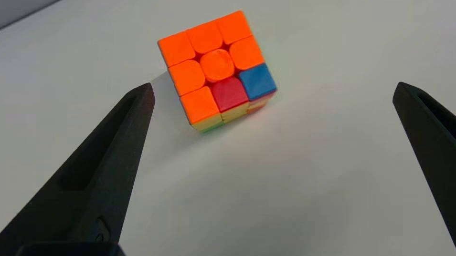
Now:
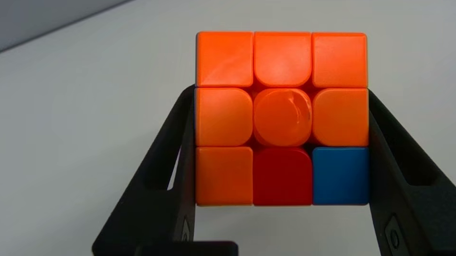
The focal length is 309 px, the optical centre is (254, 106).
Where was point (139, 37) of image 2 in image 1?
[94, 21]
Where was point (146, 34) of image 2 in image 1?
[101, 18]
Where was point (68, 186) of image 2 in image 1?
[41, 168]
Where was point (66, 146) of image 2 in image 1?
[35, 131]
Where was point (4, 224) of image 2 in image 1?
out of view
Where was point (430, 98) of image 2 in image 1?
[372, 48]
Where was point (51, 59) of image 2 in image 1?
[9, 51]
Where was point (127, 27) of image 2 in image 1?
[81, 14]
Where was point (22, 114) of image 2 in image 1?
out of view
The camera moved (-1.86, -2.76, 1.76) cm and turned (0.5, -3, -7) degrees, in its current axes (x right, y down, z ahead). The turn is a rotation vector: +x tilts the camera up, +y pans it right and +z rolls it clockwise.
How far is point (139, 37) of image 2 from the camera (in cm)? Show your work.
Match in image 1: (94, 21)
Lens distortion: small
Without the rotation = (94, 21) rotated by (-0.5, 3, 7) degrees = (125, 9)
Parallax in y = 9 - 37 = -28 px
Pixels from centre = 9 - 106 = -97 px
Depth = (focal length × move down - pixels from centre × move ahead) / parallax = (309 × (-2.76) - (-97) × 1.76) / (-28) = (-852.84 - (-170.72)) / (-28) = -682.12 / (-28) = 24.4 cm
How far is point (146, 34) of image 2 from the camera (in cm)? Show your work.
Match in image 1: (101, 18)
Lens distortion: small
Without the rotation = (101, 18) rotated by (-0.5, 3, 7) degrees = (132, 6)
Parallax in y = 6 - 34 = -28 px
Pixels from centre = 6 - 106 = -100 px
Depth = (focal length × move down - pixels from centre × move ahead) / parallax = (309 × (-2.76) - (-100) × 1.76) / (-28) = (-852.84 - (-176)) / (-28) = -676.84 / (-28) = 24.2 cm
